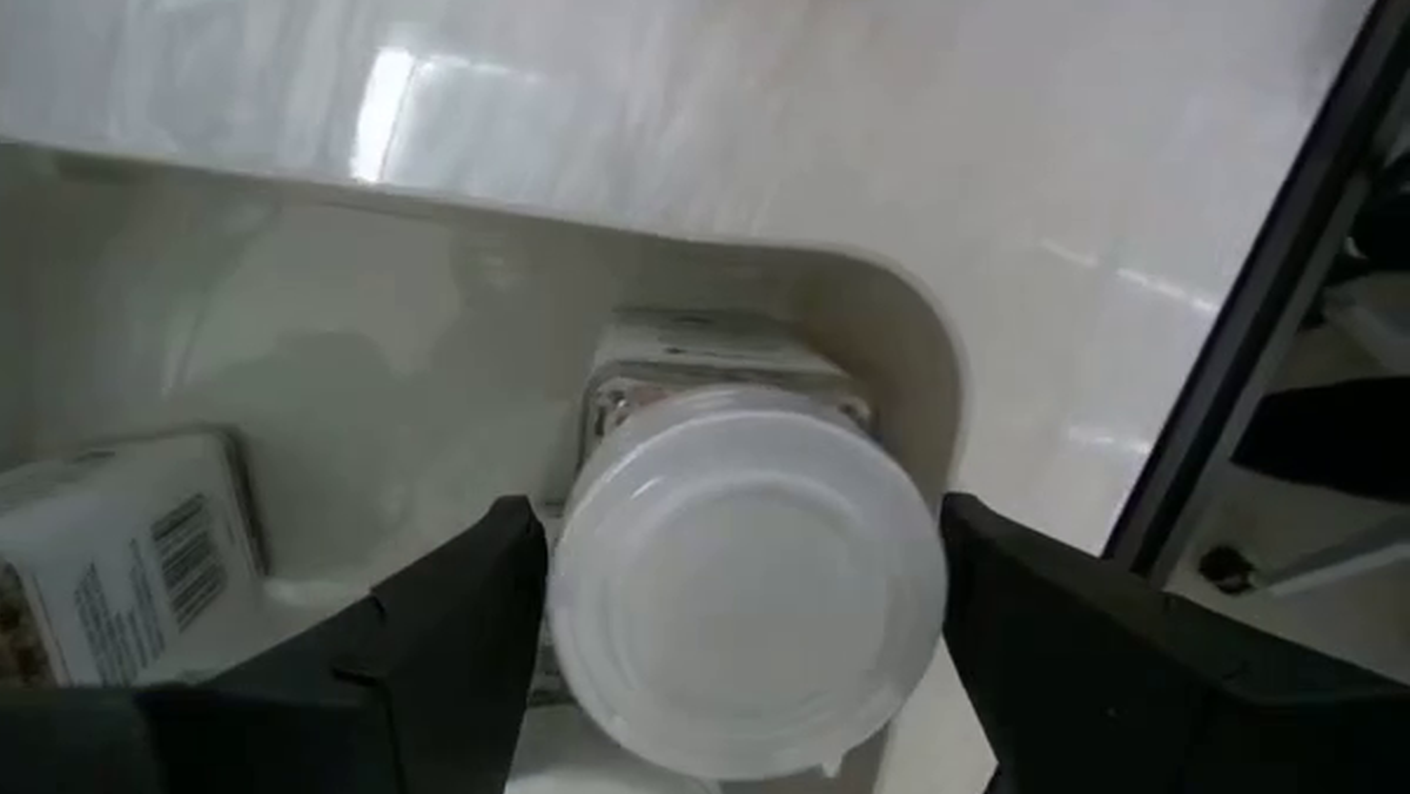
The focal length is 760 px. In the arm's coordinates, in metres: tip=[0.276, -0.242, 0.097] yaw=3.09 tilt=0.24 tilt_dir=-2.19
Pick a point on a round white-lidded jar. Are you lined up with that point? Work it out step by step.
Round white-lidded jar: at (748, 576)
Going straight down, the gripper lands at: (735, 536)
Error right in the image ~ -0.003 m
Error up in the image ~ 0.004 m
Image right, in the arm's axes = (cos(yaw), sin(yaw)) = (cos(3.09), sin(3.09)) = (-0.999, 0.052)
Image up, in the arm's axes = (-sin(yaw), cos(yaw)) = (-0.052, -0.999)
Move = error right * image right + error up * image up = -0.003 * (-0.999, 0.052) + 0.004 * (-0.052, -0.999) = (0.003, -0.004) m
Target = tip + move = (0.276, -0.242) + (0.003, -0.004) = (0.279, -0.246) m
Length of the move = sqrt(0.003**2 + (-0.004)**2) = 0.005 m
Lined up (within 0.02 m)? 0.005 < 0.02, so yes
